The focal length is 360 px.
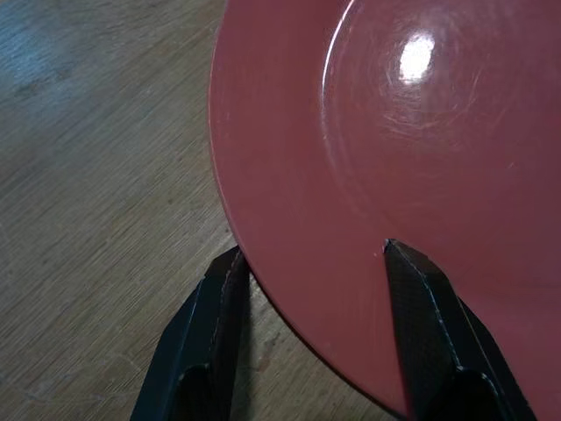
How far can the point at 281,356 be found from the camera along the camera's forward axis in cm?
9.4

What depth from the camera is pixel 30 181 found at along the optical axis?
0.114 metres

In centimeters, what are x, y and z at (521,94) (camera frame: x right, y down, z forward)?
(7.7, -3.8, 11.7)

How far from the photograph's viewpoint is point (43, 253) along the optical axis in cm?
10.6

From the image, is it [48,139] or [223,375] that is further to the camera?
[48,139]

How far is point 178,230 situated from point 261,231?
0.089 ft

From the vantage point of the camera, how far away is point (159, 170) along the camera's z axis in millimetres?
124

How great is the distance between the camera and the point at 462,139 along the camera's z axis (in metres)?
0.111

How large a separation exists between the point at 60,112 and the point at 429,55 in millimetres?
129

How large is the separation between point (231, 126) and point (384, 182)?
0.052 m

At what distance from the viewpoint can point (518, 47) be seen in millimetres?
124

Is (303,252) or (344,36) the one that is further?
(344,36)

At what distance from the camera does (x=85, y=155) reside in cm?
11.6

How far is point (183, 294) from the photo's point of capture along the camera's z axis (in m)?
0.091

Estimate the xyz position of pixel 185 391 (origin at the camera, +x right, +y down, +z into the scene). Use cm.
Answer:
(-1.8, 3.3, 6.5)

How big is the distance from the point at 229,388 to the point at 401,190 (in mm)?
74

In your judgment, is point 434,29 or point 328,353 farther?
point 434,29

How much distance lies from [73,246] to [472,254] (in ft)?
0.386

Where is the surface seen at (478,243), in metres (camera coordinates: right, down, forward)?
(0.057, 0.009, 0.106)

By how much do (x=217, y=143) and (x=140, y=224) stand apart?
0.035 m

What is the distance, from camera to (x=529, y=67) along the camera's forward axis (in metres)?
0.124
